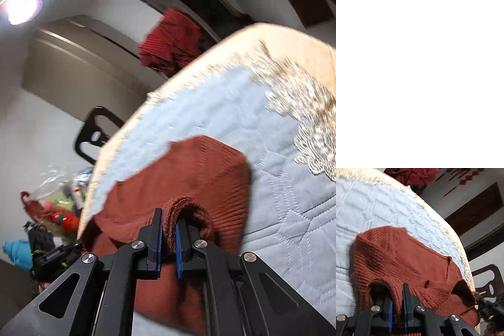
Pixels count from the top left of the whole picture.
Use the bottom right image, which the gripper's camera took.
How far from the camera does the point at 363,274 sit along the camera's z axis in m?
0.113

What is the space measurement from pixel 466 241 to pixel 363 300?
125.92 inches

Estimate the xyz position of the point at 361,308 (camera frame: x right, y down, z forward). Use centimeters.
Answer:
(-6.3, 6.4, 10.1)

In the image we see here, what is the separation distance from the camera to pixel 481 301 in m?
0.263

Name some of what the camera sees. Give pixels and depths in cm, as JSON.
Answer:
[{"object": "small rust-red knit sweater", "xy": [398, 259], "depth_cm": 16.3}]

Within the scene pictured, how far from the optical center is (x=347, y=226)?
0.139m

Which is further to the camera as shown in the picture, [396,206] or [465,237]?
[465,237]

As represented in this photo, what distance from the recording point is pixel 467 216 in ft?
8.536

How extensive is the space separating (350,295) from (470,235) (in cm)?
321.6

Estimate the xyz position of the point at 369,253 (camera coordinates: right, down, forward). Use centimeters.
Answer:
(-6.1, 0.1, 12.6)

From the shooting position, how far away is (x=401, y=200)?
1.055 feet

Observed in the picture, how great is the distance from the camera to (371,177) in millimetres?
266

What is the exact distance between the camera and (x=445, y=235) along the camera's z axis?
0.477 m

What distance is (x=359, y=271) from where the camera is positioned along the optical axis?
113mm

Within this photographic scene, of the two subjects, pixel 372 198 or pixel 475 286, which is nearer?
pixel 372 198

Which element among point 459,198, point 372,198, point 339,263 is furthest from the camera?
point 459,198

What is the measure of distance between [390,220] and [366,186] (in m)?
0.121

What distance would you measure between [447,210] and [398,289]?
2.588 meters
